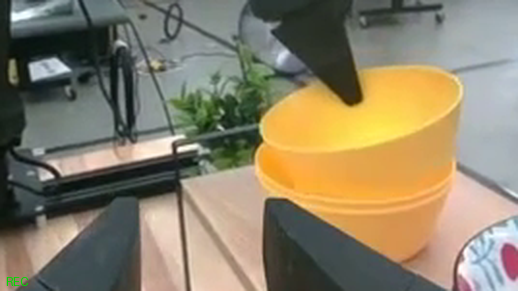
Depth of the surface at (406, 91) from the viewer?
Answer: 0.444 metres
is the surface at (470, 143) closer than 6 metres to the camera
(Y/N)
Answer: Y
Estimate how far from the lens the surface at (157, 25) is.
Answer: 4.336 metres
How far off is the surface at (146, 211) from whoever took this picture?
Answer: 0.756 metres
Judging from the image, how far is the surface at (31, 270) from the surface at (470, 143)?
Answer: 2.675 metres
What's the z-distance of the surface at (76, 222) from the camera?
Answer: 0.732 metres
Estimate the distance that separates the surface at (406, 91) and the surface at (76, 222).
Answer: 0.447 metres
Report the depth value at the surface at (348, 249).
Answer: 0.087 metres
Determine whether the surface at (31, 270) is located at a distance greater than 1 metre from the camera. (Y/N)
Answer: N
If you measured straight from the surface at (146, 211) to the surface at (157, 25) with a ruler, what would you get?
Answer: 3.742 metres
